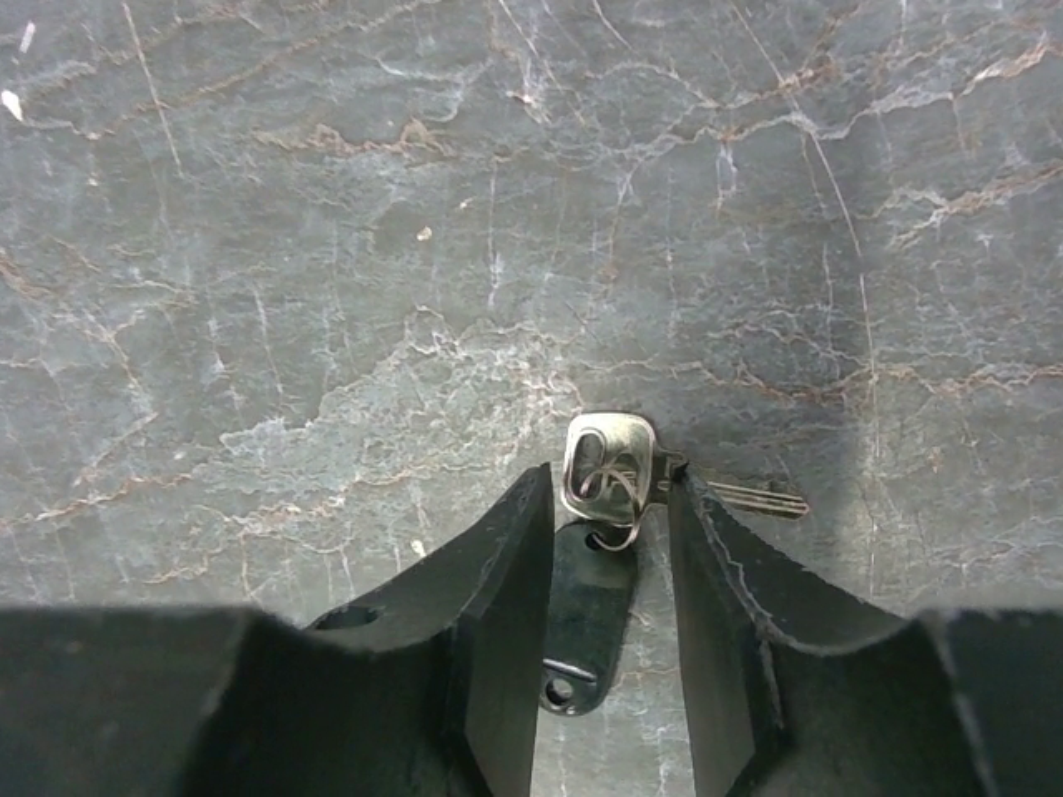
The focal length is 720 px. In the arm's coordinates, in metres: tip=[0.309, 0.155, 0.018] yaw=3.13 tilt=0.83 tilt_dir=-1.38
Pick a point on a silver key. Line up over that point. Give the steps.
Silver key: at (618, 465)
Going straight down, the gripper lands at: (615, 477)
Error right in the picture: about 0.001 m
Error up in the picture: about 0.003 m
Picture right, in the arm's axes = (cos(yaw), sin(yaw)) = (cos(3.13), sin(3.13)) = (-1.000, 0.012)
Picture up, in the arm's axes = (-sin(yaw), cos(yaw)) = (-0.012, -1.000)
Move = error right * picture right + error up * picture up = 0.001 * (-1.000, 0.012) + 0.003 * (-0.012, -1.000) = (-0.001, -0.003) m
New position = tip + move = (0.309, 0.155) + (-0.001, -0.003) = (0.308, 0.152) m
Length of the move = sqrt((-0.001)^2 + (-0.003)^2) = 0.003 m
Lined up before moving (within 0.02 m)? 0.003 < 0.02, so yes
